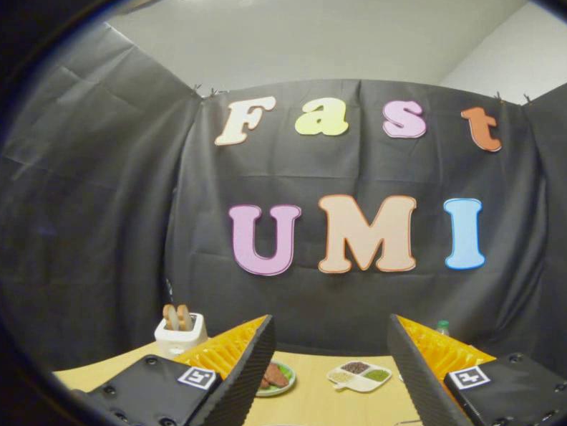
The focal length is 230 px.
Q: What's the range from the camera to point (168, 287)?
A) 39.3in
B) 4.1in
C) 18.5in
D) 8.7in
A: A
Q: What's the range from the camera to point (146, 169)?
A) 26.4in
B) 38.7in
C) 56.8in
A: B
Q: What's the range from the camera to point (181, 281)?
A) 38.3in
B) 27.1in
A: A
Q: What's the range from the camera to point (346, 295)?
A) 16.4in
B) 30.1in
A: B
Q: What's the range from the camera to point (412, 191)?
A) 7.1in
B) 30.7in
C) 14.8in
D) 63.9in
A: B
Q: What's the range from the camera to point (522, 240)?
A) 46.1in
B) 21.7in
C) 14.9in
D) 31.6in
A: B
